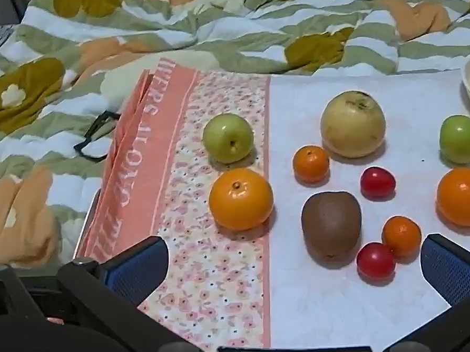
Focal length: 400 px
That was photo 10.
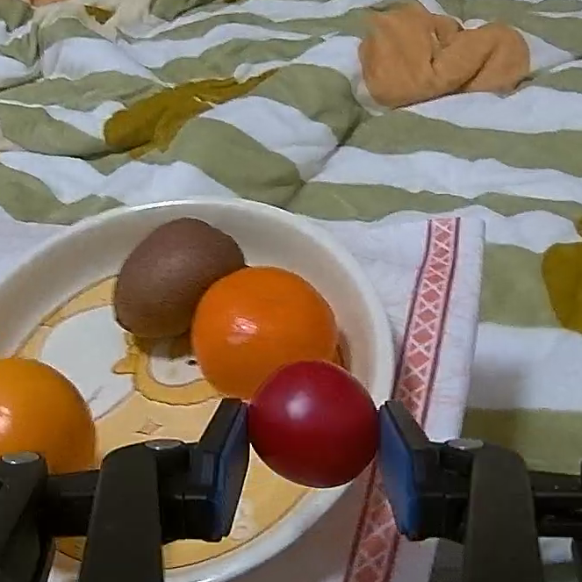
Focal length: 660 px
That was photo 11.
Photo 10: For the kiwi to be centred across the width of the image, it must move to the left.
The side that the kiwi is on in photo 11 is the left.
